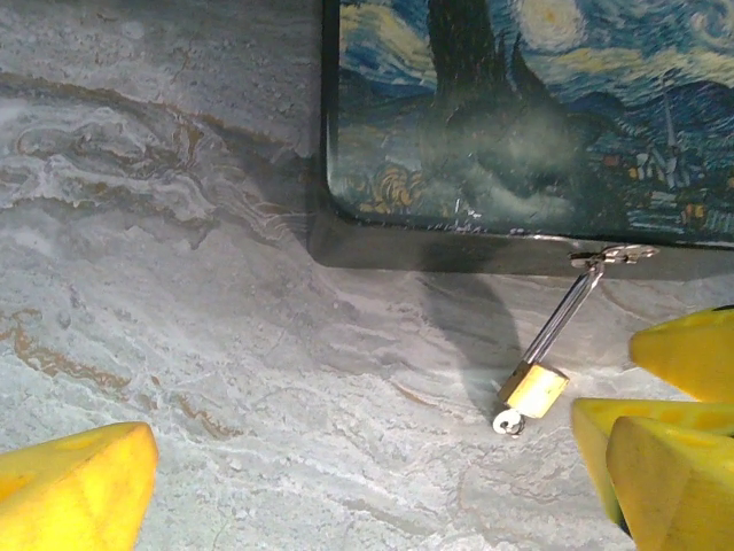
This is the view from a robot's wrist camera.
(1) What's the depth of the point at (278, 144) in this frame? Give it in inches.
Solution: 9.1 in.
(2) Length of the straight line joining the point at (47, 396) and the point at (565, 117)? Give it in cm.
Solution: My estimate is 23.7 cm.
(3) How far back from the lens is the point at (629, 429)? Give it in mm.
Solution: 82 mm.
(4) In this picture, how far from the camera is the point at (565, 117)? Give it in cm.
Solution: I'd estimate 16.7 cm.
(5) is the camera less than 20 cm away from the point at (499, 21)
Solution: yes
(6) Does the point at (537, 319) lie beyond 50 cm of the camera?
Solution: no
